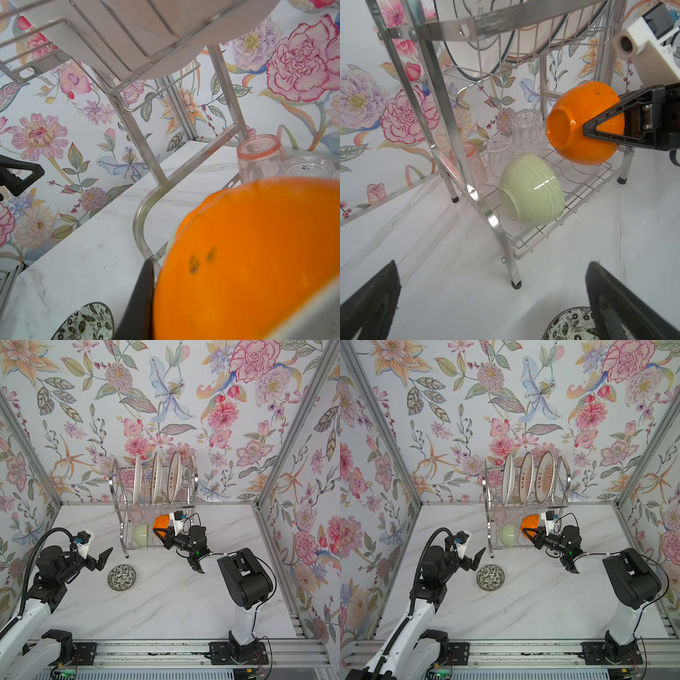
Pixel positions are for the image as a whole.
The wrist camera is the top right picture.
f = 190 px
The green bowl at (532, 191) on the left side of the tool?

No

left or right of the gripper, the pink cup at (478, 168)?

left

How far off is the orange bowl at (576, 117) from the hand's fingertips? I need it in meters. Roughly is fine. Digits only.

0.22

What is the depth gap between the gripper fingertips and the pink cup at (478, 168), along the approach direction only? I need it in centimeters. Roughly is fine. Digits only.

30

